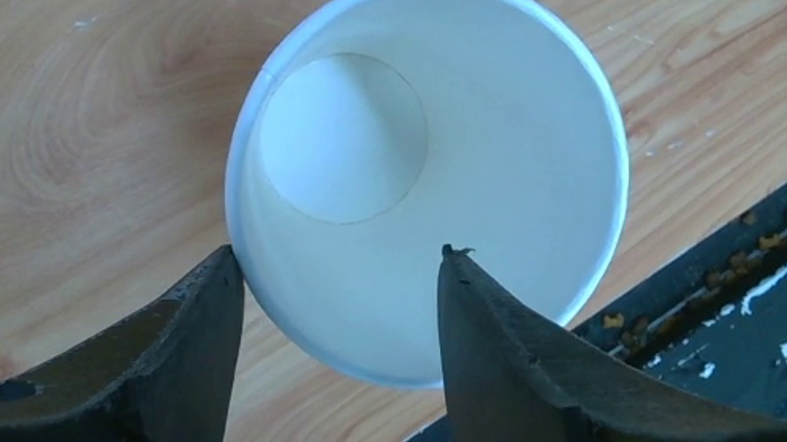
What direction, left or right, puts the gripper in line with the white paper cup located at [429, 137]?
Right, judging by the image.
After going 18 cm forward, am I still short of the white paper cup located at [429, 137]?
no
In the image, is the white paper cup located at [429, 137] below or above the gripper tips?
In the image, the white paper cup located at [429, 137] is above the gripper tips.
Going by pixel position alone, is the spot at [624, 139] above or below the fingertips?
The spot at [624, 139] appears above the fingertips in the image.
